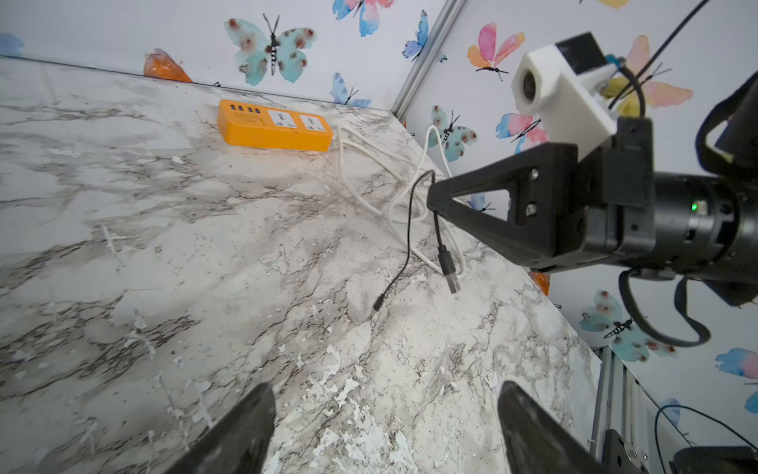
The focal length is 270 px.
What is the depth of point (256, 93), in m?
0.45
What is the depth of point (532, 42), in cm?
53.6
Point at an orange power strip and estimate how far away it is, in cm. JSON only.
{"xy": [251, 125], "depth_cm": 35.2}
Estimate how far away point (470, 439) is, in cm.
29.0
